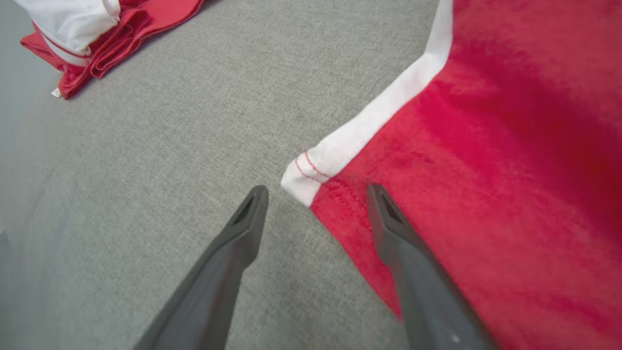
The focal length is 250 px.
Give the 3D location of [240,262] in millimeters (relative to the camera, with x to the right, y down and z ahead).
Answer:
(-22, 28, 79)

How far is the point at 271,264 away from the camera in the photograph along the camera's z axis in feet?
0.36

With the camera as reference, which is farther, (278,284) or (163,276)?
(163,276)

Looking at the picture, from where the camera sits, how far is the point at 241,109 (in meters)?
0.15

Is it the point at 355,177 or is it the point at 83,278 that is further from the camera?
the point at 83,278

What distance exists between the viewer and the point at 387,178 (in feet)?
0.33

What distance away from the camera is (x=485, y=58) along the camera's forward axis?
90mm

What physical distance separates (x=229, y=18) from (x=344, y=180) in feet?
0.60

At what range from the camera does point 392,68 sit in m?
0.13

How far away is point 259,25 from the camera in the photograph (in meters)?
0.18

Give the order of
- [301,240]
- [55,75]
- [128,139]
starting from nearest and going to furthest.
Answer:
[301,240] < [128,139] < [55,75]

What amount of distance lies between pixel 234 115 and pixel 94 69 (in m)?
0.19

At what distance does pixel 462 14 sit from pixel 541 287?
0.10m

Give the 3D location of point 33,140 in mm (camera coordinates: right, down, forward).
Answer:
(-280, -35, 234)

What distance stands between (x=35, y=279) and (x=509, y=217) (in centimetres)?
28.2

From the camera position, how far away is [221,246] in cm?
7.7

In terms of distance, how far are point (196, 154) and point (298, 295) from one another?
0.10 metres

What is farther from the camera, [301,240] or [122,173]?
[122,173]

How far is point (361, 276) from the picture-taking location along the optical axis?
0.315 feet

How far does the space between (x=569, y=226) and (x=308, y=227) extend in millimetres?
90

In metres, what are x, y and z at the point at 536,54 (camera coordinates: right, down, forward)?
(0.070, -0.037, 0.074)

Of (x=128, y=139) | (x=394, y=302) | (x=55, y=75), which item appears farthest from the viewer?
(x=55, y=75)

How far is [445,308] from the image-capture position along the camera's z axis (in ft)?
0.20
